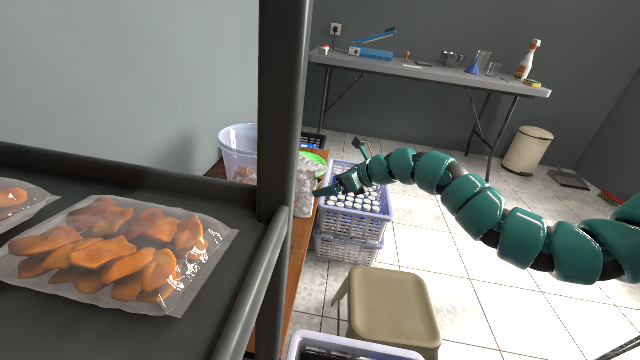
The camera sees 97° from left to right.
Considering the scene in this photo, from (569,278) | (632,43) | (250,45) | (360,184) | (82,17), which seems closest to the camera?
(569,278)

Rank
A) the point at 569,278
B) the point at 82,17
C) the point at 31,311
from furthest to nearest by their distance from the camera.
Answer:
the point at 82,17 → the point at 569,278 → the point at 31,311

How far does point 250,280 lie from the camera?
21.8cm

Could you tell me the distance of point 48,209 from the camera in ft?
0.98

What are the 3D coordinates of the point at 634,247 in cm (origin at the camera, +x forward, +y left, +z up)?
(38.7, -43.1, -9.2)

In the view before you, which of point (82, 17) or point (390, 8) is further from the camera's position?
point (390, 8)

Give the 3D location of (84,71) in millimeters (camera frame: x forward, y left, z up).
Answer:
(511, 426, 196)

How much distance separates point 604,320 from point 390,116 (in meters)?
1.95

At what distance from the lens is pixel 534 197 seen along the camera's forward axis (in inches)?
83.21

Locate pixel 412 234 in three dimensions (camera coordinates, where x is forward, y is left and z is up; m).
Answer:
(1.561, -0.511, -0.301)

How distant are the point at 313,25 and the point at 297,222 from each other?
205.0 centimetres

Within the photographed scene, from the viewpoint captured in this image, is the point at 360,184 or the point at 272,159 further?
the point at 360,184

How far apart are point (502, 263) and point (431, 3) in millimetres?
1935

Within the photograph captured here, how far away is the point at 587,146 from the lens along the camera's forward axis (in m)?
2.56

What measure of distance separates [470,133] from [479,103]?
0.28 m

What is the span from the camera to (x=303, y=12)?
0.704 feet

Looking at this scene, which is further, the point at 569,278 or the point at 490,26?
the point at 490,26

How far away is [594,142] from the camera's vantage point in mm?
2497

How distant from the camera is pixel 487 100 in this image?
233.4 centimetres

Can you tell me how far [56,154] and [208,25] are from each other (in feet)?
2.41

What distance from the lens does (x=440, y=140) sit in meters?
2.70

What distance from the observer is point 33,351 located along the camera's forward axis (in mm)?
185

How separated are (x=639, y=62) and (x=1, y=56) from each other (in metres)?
3.52
